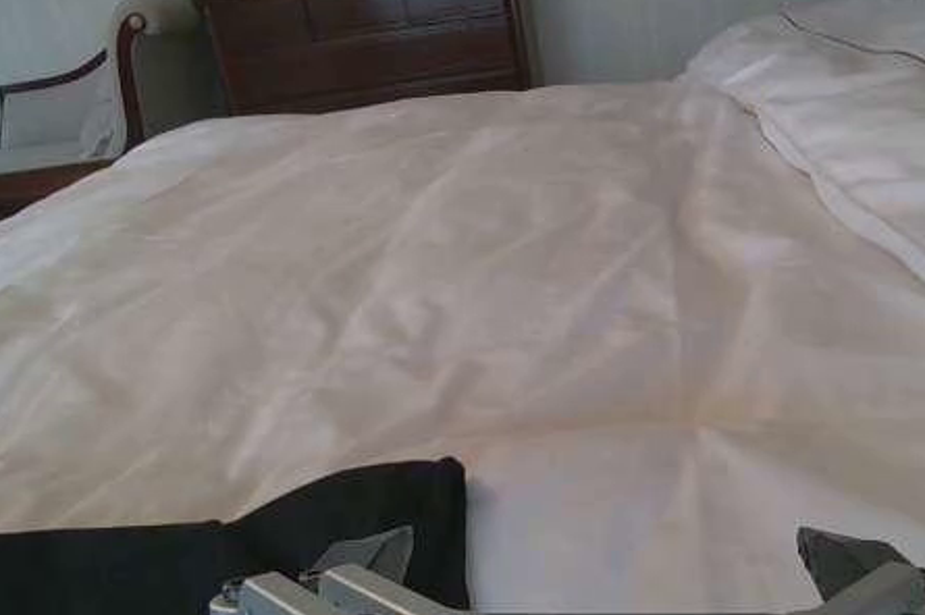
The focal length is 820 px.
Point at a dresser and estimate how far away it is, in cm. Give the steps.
Position in the image: (427, 23)
Endpoints: (214, 48), (524, 13)
Size in the image = √((524 - 214)² + (48 - 13)²) = 312 px
Real size ≈ 113.9 cm
Distance from the camera = focal length × real size / size in the image = 820 × 113.9 / 312 = 299.4 cm
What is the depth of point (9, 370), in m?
0.609
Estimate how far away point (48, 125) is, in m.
3.407
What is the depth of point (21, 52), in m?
3.425
